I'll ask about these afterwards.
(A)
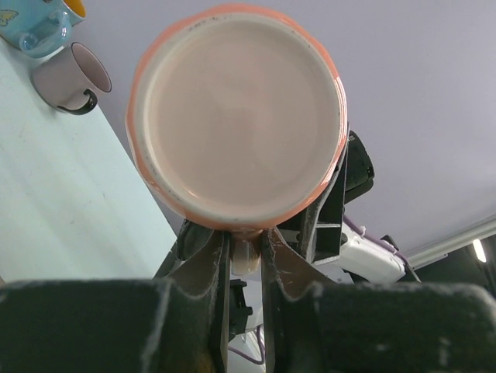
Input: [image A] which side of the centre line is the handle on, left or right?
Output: left
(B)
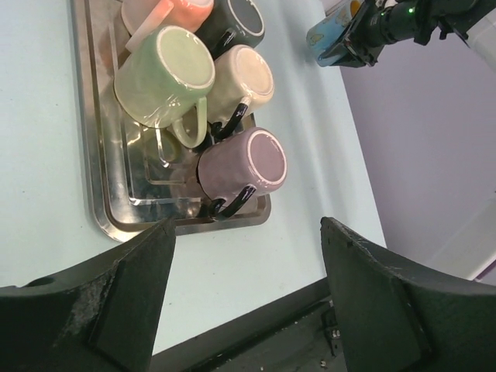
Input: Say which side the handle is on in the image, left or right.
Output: left
